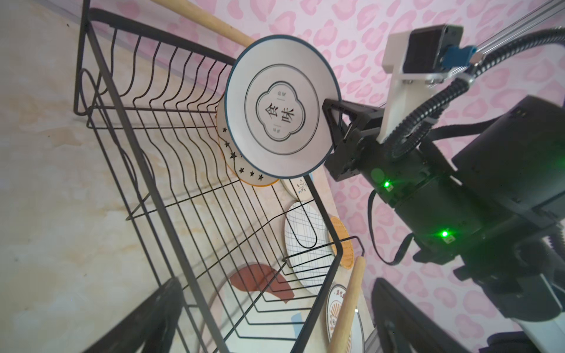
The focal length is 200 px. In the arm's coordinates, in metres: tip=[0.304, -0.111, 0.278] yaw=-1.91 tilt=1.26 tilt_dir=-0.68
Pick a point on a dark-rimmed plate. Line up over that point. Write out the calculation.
Dark-rimmed plate: at (281, 106)
Going straight down, the gripper lands at: (113, 321)
Gap right in the image ≈ 0.070 m
Gap up in the image ≈ 0.260 m
Image right, in the arm's axes = (cos(yaw), sin(yaw)) = (cos(-1.91), sin(-1.91)) = (-0.333, -0.943)
Image up, in the arm's axes = (-sin(yaw), cos(yaw)) = (0.943, -0.333)
Move = gap right * image right + gap up * image up = 0.070 * (-0.333, -0.943) + 0.260 * (0.943, -0.333) = (0.222, -0.153) m
Target = tip + move = (0.304, -0.111) + (0.222, -0.153) = (0.526, -0.264) m
Distance to move = sqrt(0.222^2 + (-0.153)^2) = 0.270 m
Lined up before moving (within 0.02 m)? 0.270 >= 0.02, so no
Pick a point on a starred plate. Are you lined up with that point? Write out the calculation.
Starred plate: at (244, 173)
Going straight down, the gripper lands at: (113, 321)
Gap right in the image ≈ 0.138 m
Gap up in the image ≈ 0.267 m
Image right, in the arm's axes = (cos(yaw), sin(yaw)) = (cos(-1.91), sin(-1.91)) = (-0.333, -0.943)
Image up, in the arm's axes = (-sin(yaw), cos(yaw)) = (0.943, -0.333)
Move = gap right * image right + gap up * image up = 0.138 * (-0.333, -0.943) + 0.267 * (0.943, -0.333) = (0.206, -0.219) m
Target = tip + move = (0.304, -0.111) + (0.206, -0.219) = (0.510, -0.330) m
Distance to move = sqrt(0.206^2 + (-0.219)^2) = 0.301 m
Lined up (within 0.02 m)? 0.301 >= 0.02, so no
